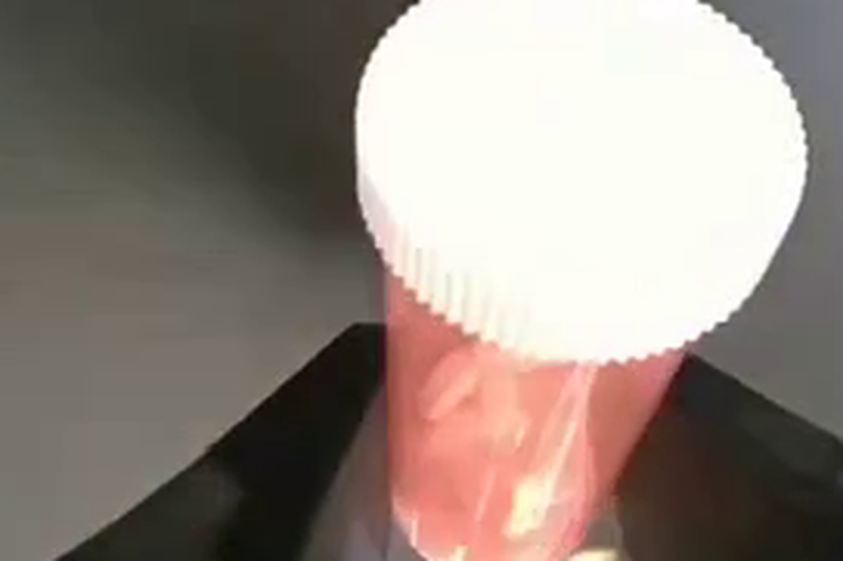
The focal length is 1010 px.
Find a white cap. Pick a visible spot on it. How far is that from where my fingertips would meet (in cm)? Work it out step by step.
Where the fingertips would meet: pixel (488, 370), depth: about 11.0 cm
White cap: pixel (578, 119), depth: about 6.3 cm
Ahead = object depth - fingertip depth = 6.3 - 11.0 = -4.7 cm
Right of the fingertips: about 0.1 cm
Down from the fingertips: about -2.4 cm
Distance = sqrt(ahead^2 + right^2 + down^2) = sqrt((-4.7)^2 + 0.1^2 + (-2.4)^2) = 5.3 cm
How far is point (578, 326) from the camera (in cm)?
5.9
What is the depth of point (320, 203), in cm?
10.6
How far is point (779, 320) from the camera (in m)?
0.16
